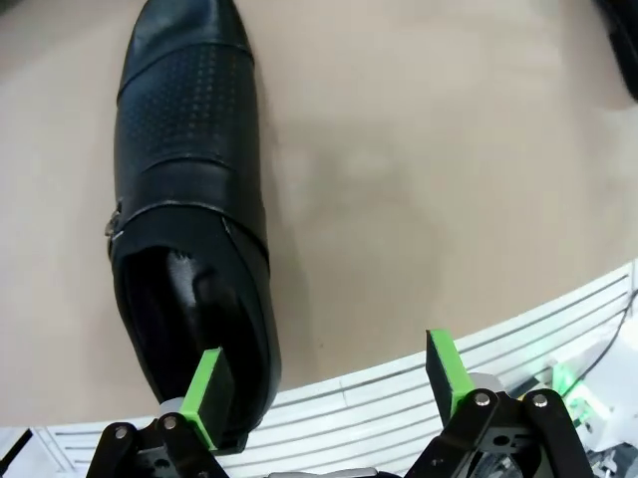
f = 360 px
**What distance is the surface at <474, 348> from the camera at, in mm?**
417

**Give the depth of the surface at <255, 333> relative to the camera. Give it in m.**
0.145

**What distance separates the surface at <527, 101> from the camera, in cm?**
22.1

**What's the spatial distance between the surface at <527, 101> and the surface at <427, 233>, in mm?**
128

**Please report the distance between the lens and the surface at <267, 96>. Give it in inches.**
8.2

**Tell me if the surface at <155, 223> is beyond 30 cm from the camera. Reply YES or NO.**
NO

